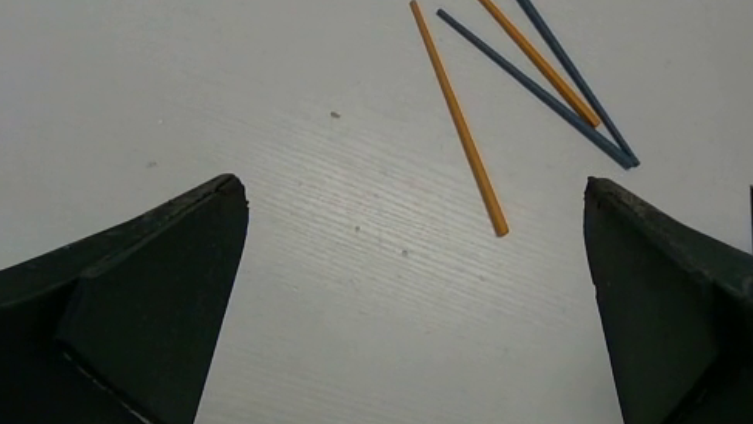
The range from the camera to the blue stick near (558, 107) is 17.9 inches.
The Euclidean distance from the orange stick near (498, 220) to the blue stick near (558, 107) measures 4.0 inches.
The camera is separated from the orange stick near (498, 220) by 16.2 inches.
